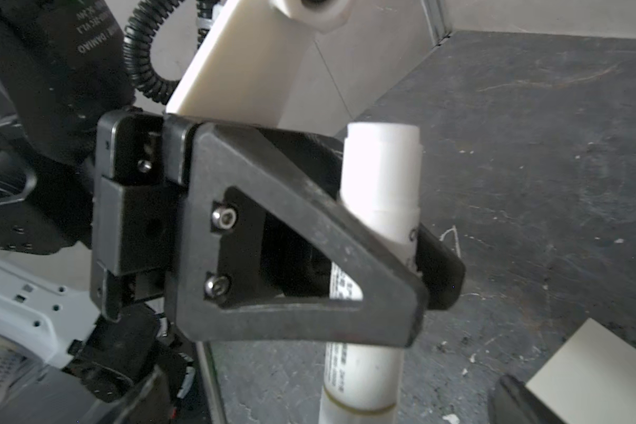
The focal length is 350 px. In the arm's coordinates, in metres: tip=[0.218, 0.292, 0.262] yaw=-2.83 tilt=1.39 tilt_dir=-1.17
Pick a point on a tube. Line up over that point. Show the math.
Tube: at (383, 189)
Spot straight below the gripper: (348, 412)
Gap right in the image ≈ 0.029 m
Gap up in the image ≈ 0.033 m
Image right, in the arm's axes = (cos(yaw), sin(yaw)) = (cos(-2.83), sin(-2.83)) = (-0.952, -0.307)
Image up, in the arm's axes = (-sin(yaw), cos(yaw)) = (0.307, -0.952)
Move = gap right × image right + gap up × image up = 0.029 × (-0.952, -0.307) + 0.033 × (0.307, -0.952) = (-0.017, -0.040) m
Target = tip + move = (0.218, 0.292) + (-0.017, -0.040) = (0.201, 0.252) m
Distance to move = √((-0.017)² + (-0.040)²) = 0.043 m
Already lined up (within 0.02 m)? 0.043 ≥ 0.02, so no
